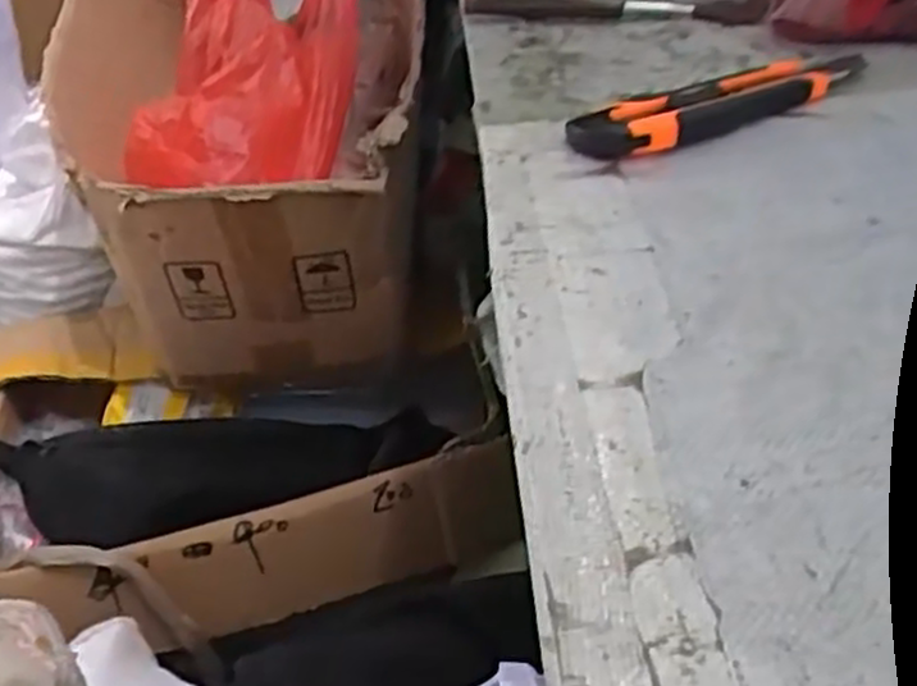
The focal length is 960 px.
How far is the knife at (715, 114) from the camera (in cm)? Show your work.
Edges: (565, 140), (866, 64)
Real span parallel to the image plane ≈ 16.0 cm
Span in pixels = sqrt((866 - 565)^2 + (140 - 64)^2) = 310 px
Distance from the camera = focal length * real span / span in pixels = 960 * 16.0 / 310 = 49.5 cm
